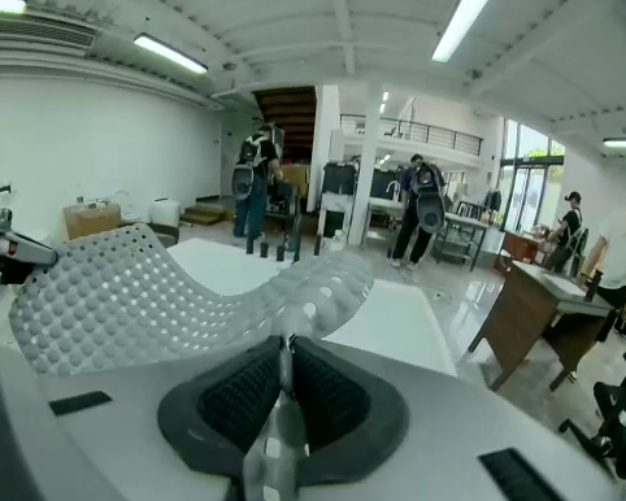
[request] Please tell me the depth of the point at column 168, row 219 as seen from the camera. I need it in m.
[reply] The point at column 168, row 219 sits about 2.840 metres away.
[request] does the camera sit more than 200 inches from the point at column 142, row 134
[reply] No.
